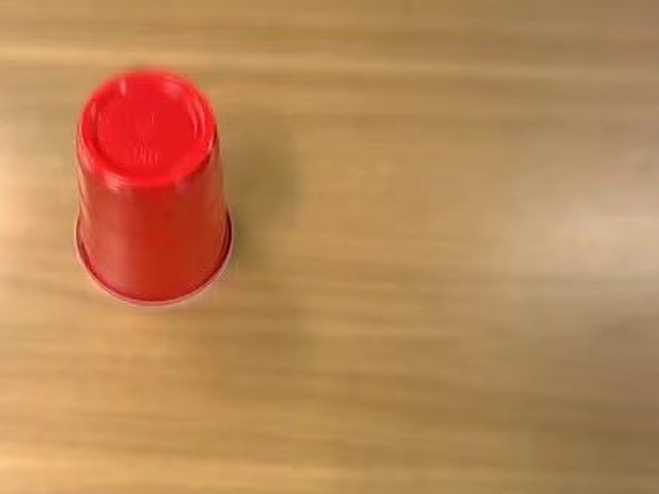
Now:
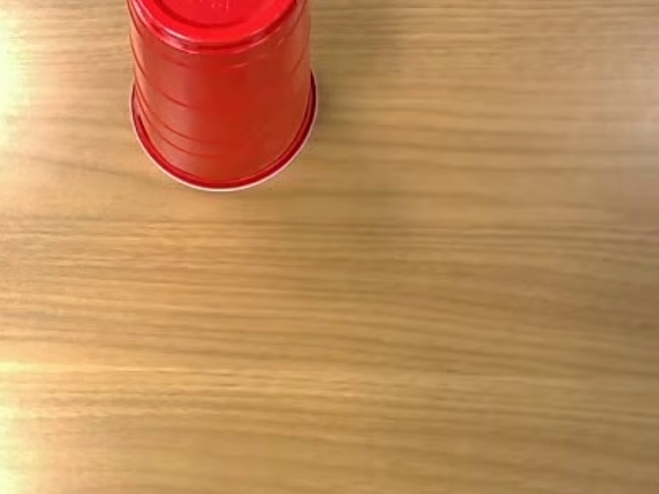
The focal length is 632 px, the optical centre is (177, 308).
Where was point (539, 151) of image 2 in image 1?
[416, 279]
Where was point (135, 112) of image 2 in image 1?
[79, 239]
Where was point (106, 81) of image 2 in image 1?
[54, 213]
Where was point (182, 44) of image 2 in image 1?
[119, 187]
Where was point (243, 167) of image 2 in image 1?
[171, 287]
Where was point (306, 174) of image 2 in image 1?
[225, 294]
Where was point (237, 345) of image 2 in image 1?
[164, 443]
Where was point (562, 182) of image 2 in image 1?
[435, 304]
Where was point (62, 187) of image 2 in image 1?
[12, 300]
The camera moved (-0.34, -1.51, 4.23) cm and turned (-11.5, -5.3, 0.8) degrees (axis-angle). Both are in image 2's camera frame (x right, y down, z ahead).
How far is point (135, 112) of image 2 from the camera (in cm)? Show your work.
Same point in image 1: (79, 239)
Lens distortion: small
Without the rotation = (79, 239) rotated by (11.5, 5.3, -0.8) degrees = (134, 108)
Shift in y = 108 - 112 = -4 px, too small to triangulate
Depth by eye ≈ 33.1 cm
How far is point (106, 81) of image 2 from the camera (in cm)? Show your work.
Same point in image 1: (54, 213)
Lens distortion: small
Without the rotation = (54, 213) rotated by (11.5, 5.3, -0.8) degrees = (107, 81)
Shift in x = 107 - 106 = 1 px, too small to triangulate
Depth by eye ≈ 33.6 cm
